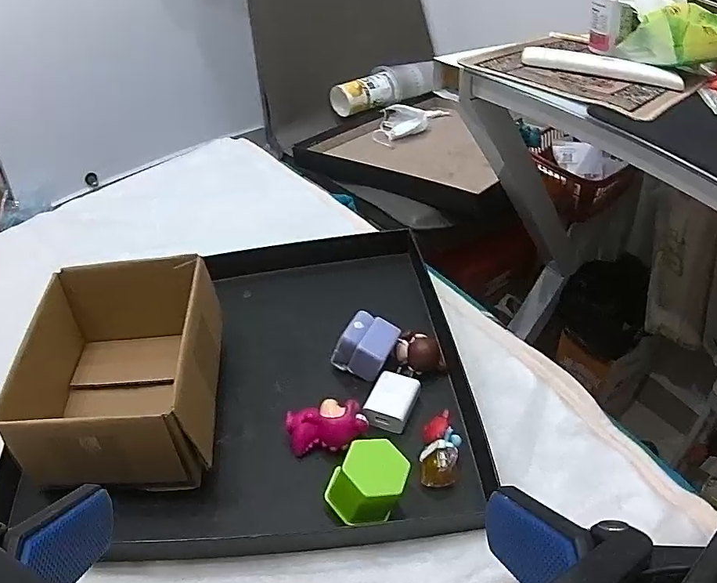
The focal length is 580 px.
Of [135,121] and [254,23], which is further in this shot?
[135,121]

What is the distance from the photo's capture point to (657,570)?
76mm

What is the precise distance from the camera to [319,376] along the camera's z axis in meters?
0.521

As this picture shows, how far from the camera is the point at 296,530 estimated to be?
0.401 metres

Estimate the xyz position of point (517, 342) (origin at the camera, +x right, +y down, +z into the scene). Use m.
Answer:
(0.149, 0.046, 0.531)

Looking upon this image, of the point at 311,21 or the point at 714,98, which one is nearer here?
the point at 714,98

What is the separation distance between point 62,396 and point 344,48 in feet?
2.754

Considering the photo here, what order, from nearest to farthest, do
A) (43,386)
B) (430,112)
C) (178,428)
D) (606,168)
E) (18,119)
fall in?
(178,428) → (43,386) → (606,168) → (430,112) → (18,119)

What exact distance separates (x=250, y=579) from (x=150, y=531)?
90mm

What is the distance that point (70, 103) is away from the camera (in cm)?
155.1

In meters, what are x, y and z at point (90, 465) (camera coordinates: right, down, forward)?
(-0.199, 0.127, 0.388)

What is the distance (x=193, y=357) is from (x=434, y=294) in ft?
0.785

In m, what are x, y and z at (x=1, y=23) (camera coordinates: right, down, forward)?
(-0.972, -0.794, 1.301)

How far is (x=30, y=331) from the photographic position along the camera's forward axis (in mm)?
440

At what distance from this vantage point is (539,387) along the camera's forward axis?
0.487 metres

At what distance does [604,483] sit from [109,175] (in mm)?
1737

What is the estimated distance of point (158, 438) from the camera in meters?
0.374

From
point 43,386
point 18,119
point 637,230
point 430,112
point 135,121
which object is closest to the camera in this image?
point 43,386

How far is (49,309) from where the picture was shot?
48.0cm

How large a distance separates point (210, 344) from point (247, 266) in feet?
0.551

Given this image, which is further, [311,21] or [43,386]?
[311,21]

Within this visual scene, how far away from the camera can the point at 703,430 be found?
2.495 ft

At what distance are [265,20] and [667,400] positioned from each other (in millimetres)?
1007
